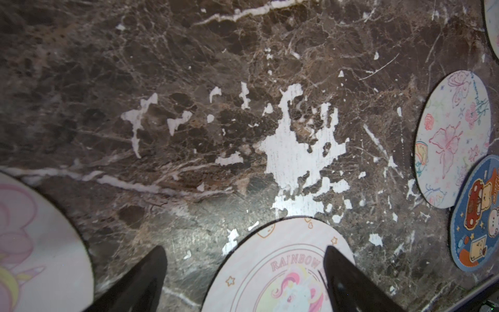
* **sideways alignment to the moon-print coaster located at (x=267, y=278):** 0.022 meters right.
* **range to the moon-print coaster located at (x=267, y=278):** 0.166 meters.
* **in-hand camera vertical offset from the gripper's centerline to the moon-print coaster located at (x=267, y=278):** 0.085 meters down.
